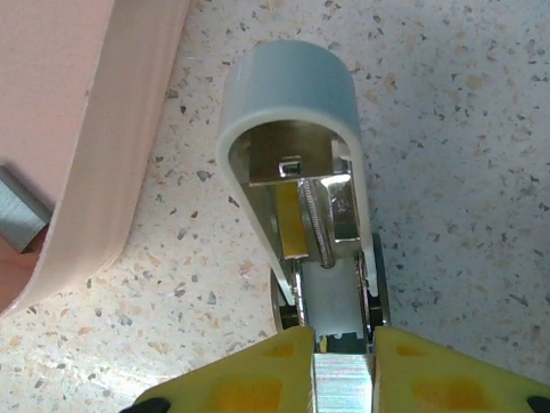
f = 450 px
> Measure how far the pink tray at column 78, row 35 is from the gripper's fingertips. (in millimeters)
122
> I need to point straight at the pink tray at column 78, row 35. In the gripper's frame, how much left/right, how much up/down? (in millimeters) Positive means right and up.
-82, 53
